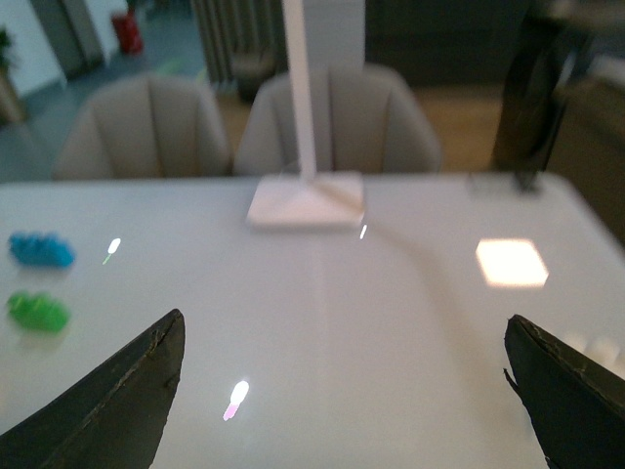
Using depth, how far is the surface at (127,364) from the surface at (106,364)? Roughly 4 mm
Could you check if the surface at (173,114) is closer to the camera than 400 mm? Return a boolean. False
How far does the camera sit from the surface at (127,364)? Roughly 77 mm
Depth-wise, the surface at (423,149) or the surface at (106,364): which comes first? The surface at (106,364)
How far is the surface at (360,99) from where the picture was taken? Roughly 956 mm
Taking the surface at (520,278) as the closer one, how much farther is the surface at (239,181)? Roughly 299 mm
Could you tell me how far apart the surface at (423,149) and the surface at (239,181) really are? Roughly 435 mm
